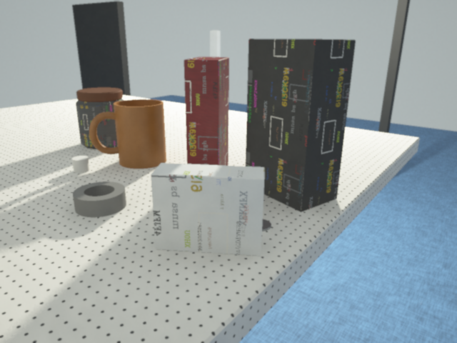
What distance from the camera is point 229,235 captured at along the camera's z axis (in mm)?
311

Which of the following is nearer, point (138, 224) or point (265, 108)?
point (138, 224)

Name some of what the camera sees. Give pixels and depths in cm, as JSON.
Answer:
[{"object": "box", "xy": [298, 116], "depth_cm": 37.3}, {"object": "cap", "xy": [81, 164], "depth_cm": 50.4}]

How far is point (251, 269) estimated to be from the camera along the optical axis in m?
0.297

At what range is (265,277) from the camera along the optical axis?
0.288 meters

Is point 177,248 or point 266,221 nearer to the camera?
point 177,248

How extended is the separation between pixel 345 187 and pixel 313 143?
0.120m

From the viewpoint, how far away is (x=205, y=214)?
0.307 metres

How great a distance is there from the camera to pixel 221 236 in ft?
1.025

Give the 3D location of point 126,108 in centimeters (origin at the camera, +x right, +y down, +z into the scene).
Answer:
(-13.8, -8.5, 49.8)

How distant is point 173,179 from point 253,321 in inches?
4.97

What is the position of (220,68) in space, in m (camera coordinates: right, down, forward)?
(-0.009, -0.119, 0.421)

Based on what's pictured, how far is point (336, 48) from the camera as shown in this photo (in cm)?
35.8

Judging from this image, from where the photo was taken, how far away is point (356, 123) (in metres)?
4.459

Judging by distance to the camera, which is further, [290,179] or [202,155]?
[202,155]

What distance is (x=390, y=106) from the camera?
234.6 centimetres

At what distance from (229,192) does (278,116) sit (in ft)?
0.443

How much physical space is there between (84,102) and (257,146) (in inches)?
12.61
